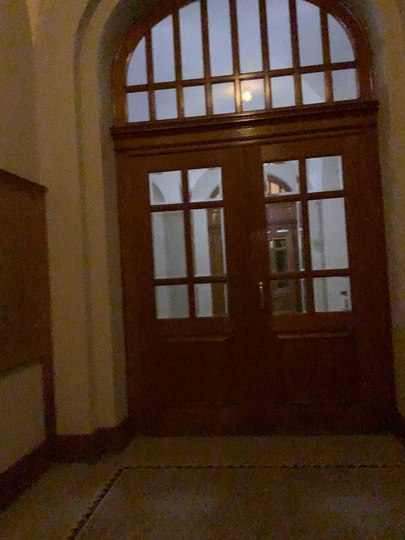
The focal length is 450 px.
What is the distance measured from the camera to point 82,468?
348 centimetres

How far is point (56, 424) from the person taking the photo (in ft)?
11.8

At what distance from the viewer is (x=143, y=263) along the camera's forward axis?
13.6 feet

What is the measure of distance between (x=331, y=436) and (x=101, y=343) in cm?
212

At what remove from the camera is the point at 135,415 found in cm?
412

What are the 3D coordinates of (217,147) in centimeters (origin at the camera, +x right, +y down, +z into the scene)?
(14, -106, 409)

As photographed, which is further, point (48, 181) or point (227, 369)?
point (227, 369)

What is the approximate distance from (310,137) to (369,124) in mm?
505

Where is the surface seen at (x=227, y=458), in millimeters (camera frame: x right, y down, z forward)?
(206, 1524, 3533)

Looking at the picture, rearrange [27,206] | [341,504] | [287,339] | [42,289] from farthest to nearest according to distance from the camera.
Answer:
[287,339]
[42,289]
[27,206]
[341,504]

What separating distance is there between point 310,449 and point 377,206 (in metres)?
2.10

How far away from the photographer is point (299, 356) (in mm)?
3988

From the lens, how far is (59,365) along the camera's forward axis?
3.63 m

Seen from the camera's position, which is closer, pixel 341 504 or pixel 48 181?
pixel 341 504

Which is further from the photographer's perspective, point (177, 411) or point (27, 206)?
point (177, 411)

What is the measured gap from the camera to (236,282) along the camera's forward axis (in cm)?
405

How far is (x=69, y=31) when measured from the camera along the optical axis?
3754 millimetres

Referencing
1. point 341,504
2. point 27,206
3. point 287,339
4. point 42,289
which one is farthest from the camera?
point 287,339

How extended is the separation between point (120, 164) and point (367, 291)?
2.50m

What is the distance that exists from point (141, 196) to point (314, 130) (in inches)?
65.8

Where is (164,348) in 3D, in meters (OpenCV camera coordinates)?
(-0.34, 0.77, 4.13)

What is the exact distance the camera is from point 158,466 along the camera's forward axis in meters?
3.44

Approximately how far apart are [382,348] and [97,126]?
10.4ft
